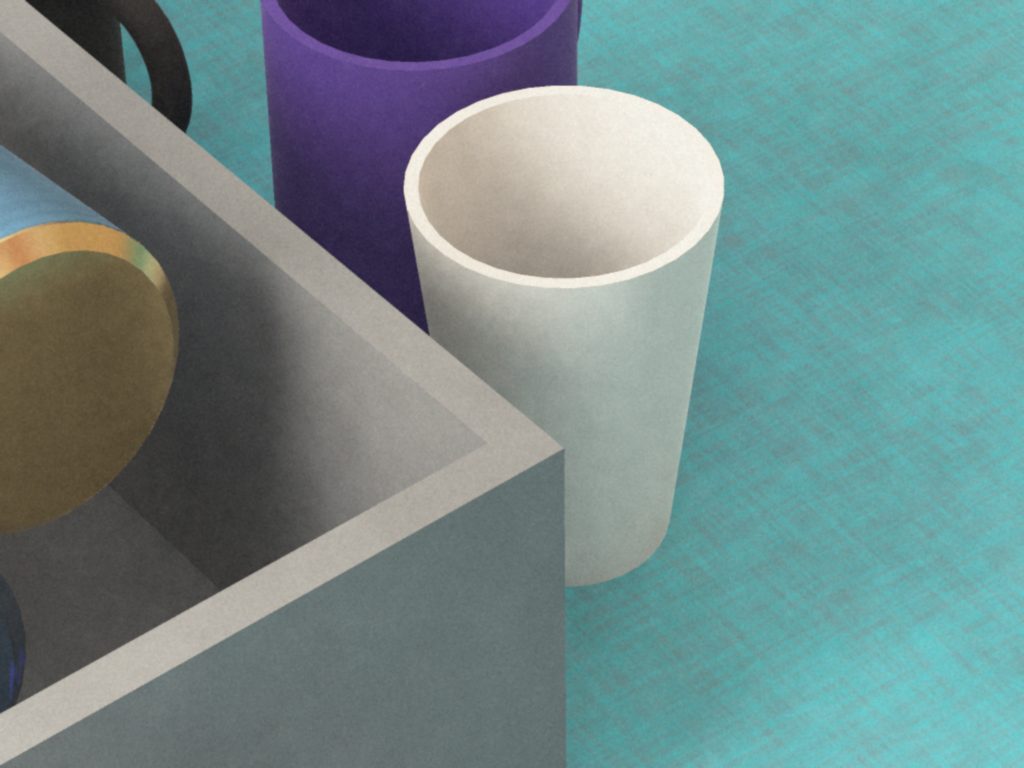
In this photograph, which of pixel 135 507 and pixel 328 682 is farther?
pixel 135 507

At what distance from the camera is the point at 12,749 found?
0.679 m

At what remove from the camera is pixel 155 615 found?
34.12 inches

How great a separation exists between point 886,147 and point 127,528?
0.231m

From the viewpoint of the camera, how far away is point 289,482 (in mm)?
816

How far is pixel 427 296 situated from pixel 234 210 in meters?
0.061

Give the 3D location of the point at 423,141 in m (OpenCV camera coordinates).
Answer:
(-0.019, -0.053, 0.839)

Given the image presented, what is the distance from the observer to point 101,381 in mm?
748

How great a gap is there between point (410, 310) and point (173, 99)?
0.087 metres

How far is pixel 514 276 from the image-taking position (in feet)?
2.643

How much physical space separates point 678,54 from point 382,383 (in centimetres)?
28.5

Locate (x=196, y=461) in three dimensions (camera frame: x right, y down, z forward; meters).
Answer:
(-0.069, 0.017, 0.851)

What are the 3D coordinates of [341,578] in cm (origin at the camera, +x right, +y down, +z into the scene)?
(-3.1, 3.6, 71.1)

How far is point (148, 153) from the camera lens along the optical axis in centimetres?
80.2

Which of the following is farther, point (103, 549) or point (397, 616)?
point (103, 549)

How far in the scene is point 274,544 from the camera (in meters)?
0.837

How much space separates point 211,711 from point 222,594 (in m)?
0.021

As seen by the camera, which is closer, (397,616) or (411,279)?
(397,616)

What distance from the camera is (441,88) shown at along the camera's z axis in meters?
0.853

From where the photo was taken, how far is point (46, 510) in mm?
753

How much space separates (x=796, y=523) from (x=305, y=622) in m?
0.207
